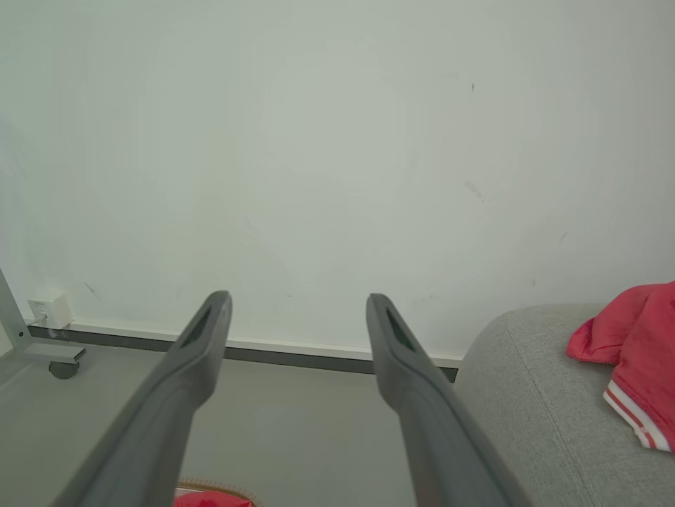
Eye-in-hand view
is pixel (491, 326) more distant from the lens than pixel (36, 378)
nope

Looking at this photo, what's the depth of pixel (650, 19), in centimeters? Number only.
50

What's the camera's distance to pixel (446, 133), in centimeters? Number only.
59

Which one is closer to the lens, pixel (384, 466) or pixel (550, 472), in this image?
pixel (550, 472)

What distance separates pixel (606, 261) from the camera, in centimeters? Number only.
63

